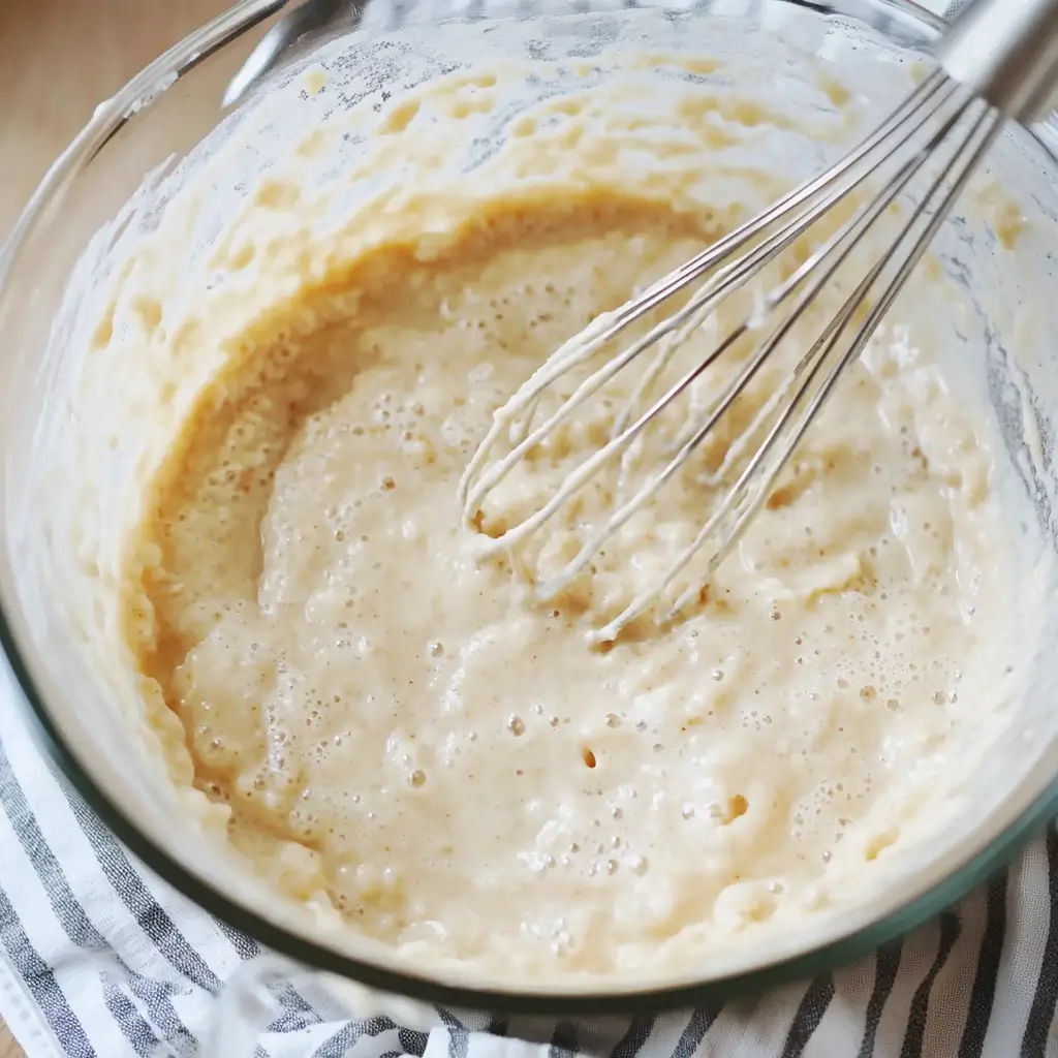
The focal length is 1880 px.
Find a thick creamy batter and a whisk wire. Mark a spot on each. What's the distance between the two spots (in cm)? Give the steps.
Thick creamy batter: at (502, 688), depth ≈ 36.8 cm
Whisk wire: at (702, 305), depth ≈ 33.3 cm
Difference across the image ≈ 7.9 cm
Depth difference = 36.8 - 33.3 = 3.5 cm
Total distance = sqrt(difference across the image^2 + depth difference^2) = sqrt(7.9^2 + 3.5^2) = 8.6 cm
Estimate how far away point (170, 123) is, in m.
0.355
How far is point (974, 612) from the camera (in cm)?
38.6
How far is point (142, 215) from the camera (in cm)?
36.5
